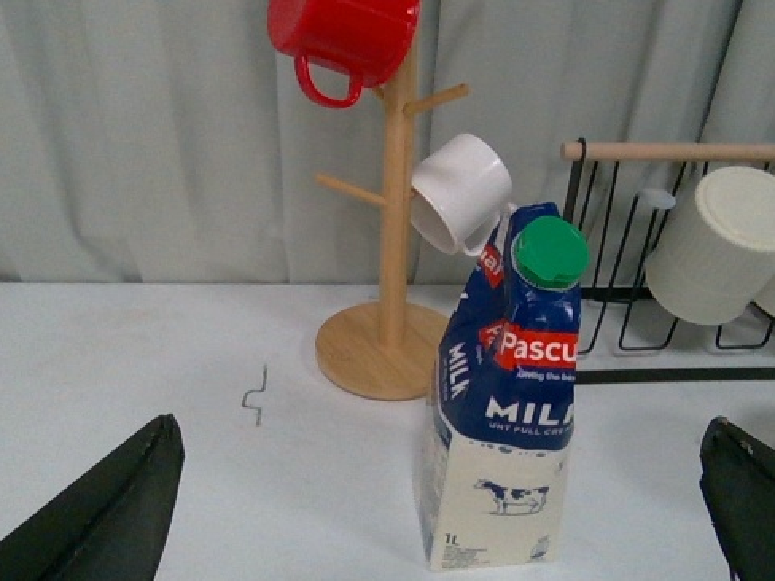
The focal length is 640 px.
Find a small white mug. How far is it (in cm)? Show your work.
Pixel: (739, 226)
Opposite edges: (683, 202), (770, 276)
Size in pixels = sqrt((770 - 683)^2 + (276 - 202)^2) = 114 px
Actual size: about 7.5 cm
Distance = focal length * actual size / size in pixels = 640 * 7.5 / 114 = 42.1 cm
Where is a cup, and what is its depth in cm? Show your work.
Pixel: (342, 15)
Opposite edges: (269, 4), (408, 50)
Size in pixels = sqrt((408 - 269)^2 + (50 - 4)^2) = 146 px
Actual size: about 8.8 cm
Distance = focal length * actual size / size in pixels = 640 * 8.8 / 146 = 38.6 cm
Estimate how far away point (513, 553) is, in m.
0.35
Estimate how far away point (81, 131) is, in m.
0.53
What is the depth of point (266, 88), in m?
0.51
